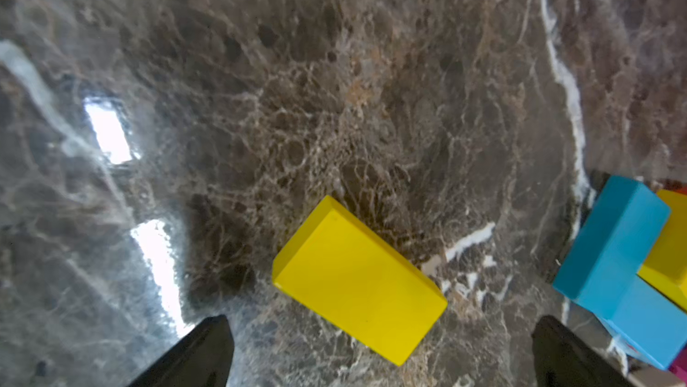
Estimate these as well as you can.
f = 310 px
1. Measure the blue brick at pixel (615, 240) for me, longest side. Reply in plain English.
around 5.9 cm
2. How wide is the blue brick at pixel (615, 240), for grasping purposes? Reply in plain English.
My estimate is 3.2 cm.
